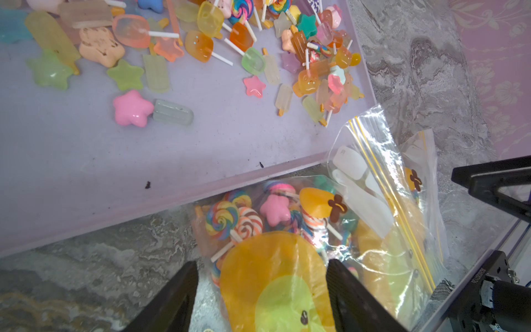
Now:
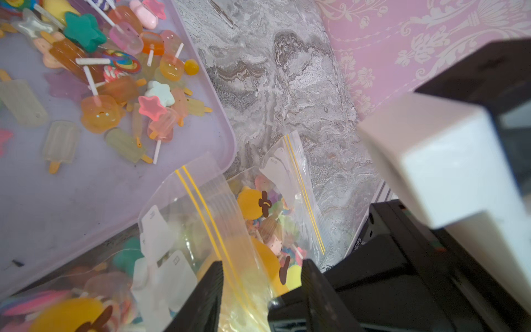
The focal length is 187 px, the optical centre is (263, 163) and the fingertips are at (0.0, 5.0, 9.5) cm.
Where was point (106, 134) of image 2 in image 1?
[303, 98]
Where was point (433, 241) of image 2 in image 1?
out of view
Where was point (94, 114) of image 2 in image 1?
[306, 82]
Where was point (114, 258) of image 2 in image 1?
[315, 179]
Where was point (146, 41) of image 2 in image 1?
[333, 36]
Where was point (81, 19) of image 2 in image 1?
[310, 18]
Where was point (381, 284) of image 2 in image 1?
out of view
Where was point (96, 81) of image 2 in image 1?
[308, 60]
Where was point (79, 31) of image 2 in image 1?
[306, 26]
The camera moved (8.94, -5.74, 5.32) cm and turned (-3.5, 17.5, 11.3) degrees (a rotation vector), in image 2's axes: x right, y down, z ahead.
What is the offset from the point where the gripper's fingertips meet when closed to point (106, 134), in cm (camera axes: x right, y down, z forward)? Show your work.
Same point in image 1: (303, 98)
Lens distortion: small
With the camera's turn undone = (303, 98) rotated by (3.5, -17.5, -11.3) degrees = (231, 84)
Disparity in x = 231 - 106 = 125 px
Pixels from centre = 231 - 263 = -32 px
Depth = (focal length * move right - pixels from centre * move ahead) / disparity = (187 * 8.94 - (-32) * 5.32) / 125 = (1671.78 - (-170.24)) / 125 = 1842.02 / 125 = 14.7 cm
Right of the camera: about -12.4 cm
Down from the camera: about -2.1 cm
Offset = (right, down, depth) - fingertips = (-12.4, -2.1, 14.7) - (0.0, 5.0, 9.5) = (-12.4, -7.1, 5.2) cm
Would closing now pinch that exact spot? no
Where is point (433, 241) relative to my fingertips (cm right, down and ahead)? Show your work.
Same point in image 1: out of view, so can't triangulate
Estimated depth: about 9.6 cm
Right of the camera: about 8.8 cm
Down from the camera: about 3.8 cm
Offset = (right, down, depth) - fingertips = (8.8, 3.8, 9.6) - (0.0, 5.0, 9.5) = (8.8, -1.2, 0.1) cm
Would closing now pinch that exact spot? no
